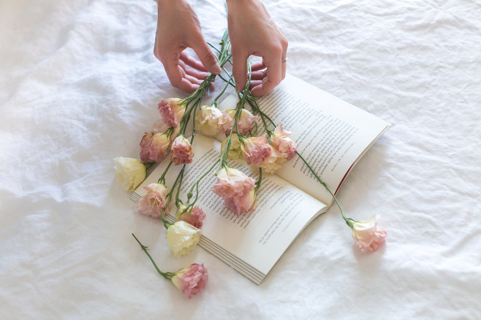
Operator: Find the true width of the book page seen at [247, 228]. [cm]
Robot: About 12.2 centimetres.
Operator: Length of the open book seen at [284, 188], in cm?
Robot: About 28.1 centimetres.
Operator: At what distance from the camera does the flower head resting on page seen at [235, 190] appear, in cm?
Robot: About 68.4 centimetres.
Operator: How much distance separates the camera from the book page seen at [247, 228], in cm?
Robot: About 71.8 centimetres.
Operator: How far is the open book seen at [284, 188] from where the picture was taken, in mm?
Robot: About 755 millimetres.
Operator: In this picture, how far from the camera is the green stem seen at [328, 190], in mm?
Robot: About 733 millimetres.
